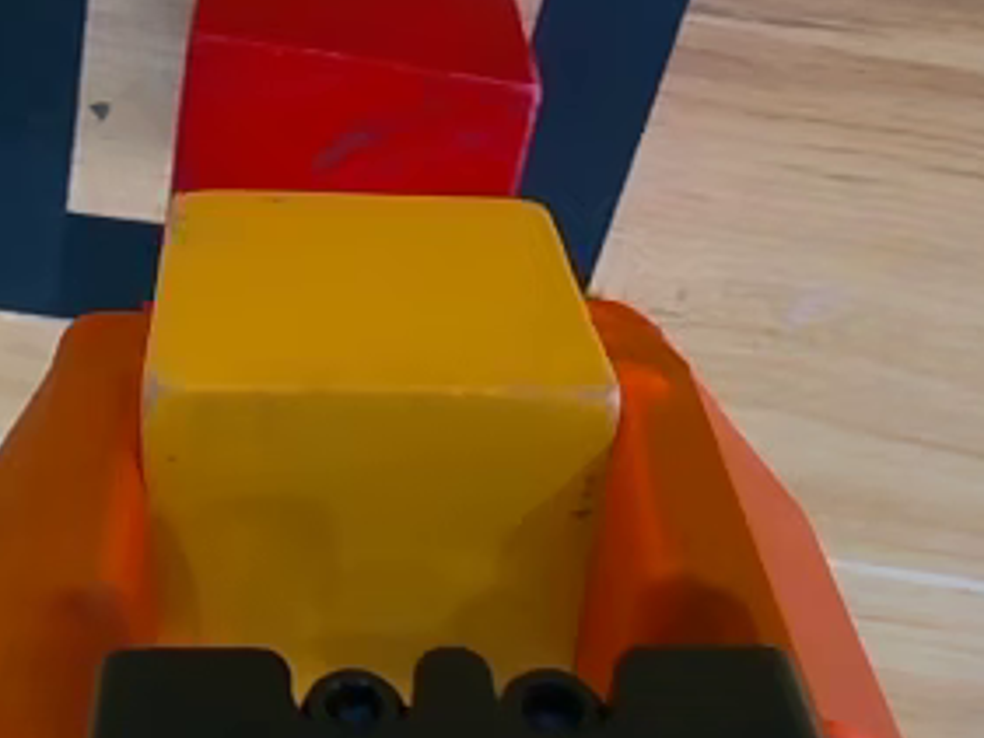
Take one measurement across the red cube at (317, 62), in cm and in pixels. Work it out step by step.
Actual size ≈ 3.9 cm
Edge pixels: (185, 53), (538, 79)
Size in pixels = √((538 − 185)² + (79 − 53)²) = 354 px
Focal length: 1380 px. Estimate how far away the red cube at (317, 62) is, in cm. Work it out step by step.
Distance = focal length × actual size / size in pixels = 1380 × 3.9 / 354 = 15.2 cm
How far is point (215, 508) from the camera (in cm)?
12.1
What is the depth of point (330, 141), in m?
0.16
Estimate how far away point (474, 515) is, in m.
0.12
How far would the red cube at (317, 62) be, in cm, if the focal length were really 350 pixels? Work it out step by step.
Distance = focal length × actual size / size in pixels = 350 × 3.9 / 354 = 3.9 cm
